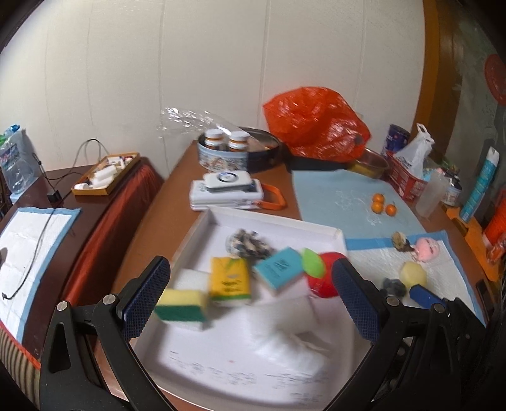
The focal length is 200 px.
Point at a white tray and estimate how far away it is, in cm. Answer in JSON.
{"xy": [275, 223], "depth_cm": 34.9}
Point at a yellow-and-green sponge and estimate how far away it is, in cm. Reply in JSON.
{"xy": [182, 305], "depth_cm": 18.4}
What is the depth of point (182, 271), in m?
0.264
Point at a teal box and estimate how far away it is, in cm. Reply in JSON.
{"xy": [280, 267], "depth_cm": 27.3}
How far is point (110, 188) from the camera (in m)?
0.545
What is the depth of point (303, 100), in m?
0.495
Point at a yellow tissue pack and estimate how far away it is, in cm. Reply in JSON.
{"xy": [229, 281], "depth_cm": 24.9}
